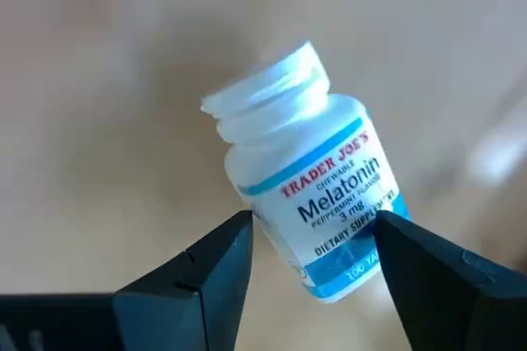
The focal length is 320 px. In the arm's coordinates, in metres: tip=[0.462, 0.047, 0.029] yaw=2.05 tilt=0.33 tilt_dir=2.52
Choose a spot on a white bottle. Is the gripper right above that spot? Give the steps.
White bottle: pixel (307, 166)
Where the gripper would land: (324, 230)
Gap right in the picture ~ -0.010 m
Gap up in the picture ~ 0.024 m
Picture right, in the arm's axes = (cos(yaw), sin(yaw)) = (cos(2.05), sin(2.05)) = (-0.461, 0.887)
Picture up, in the arm's axes = (-sin(yaw), cos(yaw)) = (-0.887, -0.461)
Move = gap right * picture right + gap up * picture up = -0.010 * (-0.461, 0.887) + 0.024 * (-0.887, -0.461) = (-0.017, -0.020) m
New position = tip + move = (0.462, 0.047) + (-0.017, -0.020) = (0.445, 0.027) m
Length of the move = sqrt((-0.017)**2 + (-0.020)**2) = 0.026 m
Lined up (within 0.02 m)? 0.026 >= 0.02, so no
